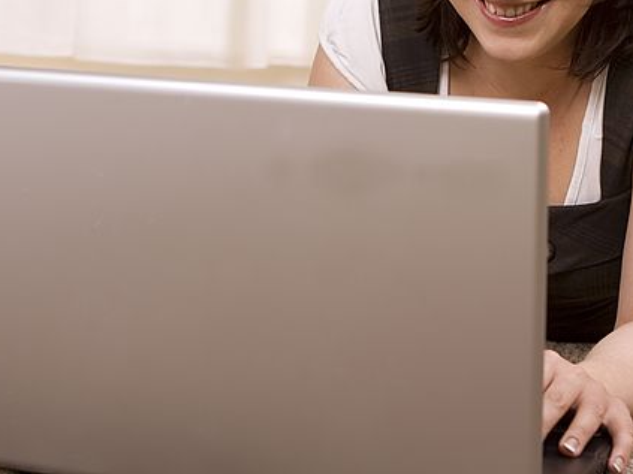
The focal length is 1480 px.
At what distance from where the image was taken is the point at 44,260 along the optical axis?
84cm

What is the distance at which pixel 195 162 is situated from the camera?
0.78 m

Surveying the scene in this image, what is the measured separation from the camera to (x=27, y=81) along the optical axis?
80cm

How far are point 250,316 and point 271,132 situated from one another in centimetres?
10

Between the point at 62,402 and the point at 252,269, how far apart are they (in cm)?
17

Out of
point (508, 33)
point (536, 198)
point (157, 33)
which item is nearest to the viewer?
point (536, 198)

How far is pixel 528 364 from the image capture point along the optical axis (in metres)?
0.76

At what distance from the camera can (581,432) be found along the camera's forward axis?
37.5 inches

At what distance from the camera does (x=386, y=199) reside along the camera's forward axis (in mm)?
748

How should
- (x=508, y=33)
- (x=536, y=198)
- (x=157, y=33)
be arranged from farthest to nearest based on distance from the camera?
(x=157, y=33), (x=508, y=33), (x=536, y=198)

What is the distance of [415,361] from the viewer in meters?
0.78

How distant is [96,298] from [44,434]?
120mm

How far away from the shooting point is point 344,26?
4.34ft

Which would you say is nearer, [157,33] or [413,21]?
[413,21]

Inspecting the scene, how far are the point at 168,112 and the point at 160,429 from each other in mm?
199

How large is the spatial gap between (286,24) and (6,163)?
6.68 ft

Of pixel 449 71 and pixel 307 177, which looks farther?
pixel 449 71

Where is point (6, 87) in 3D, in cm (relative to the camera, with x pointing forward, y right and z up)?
(81, -17, 8)

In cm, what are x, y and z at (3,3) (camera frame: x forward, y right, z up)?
(274, -58, 43)

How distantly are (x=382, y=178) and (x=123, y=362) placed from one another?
0.20 m

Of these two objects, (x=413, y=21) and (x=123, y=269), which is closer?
(x=123, y=269)

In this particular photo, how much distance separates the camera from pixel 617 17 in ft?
3.99

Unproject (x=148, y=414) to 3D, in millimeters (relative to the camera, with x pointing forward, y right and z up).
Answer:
(863, -97, -103)
